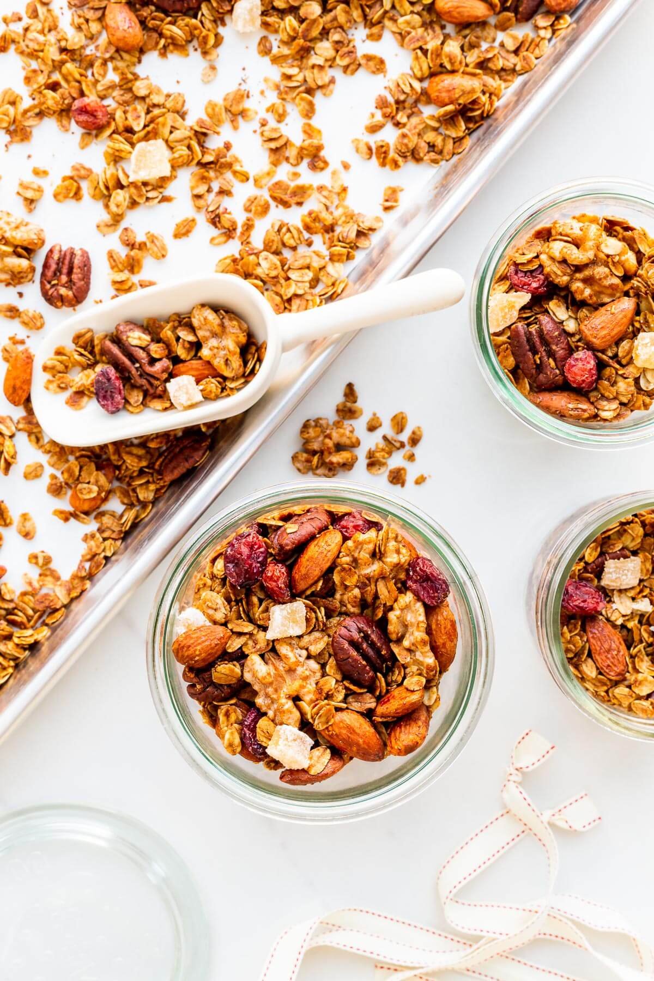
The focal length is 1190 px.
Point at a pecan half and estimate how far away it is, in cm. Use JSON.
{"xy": [540, 351], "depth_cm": 38.4}
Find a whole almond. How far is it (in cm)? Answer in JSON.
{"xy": [442, 634], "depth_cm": 37.1}
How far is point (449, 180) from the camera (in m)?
0.41
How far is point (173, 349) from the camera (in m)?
0.40
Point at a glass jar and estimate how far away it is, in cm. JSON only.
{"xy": [359, 774], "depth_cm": 39.0}
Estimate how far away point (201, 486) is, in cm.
40.8
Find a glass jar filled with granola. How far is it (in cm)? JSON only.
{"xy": [319, 652], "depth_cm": 36.9}
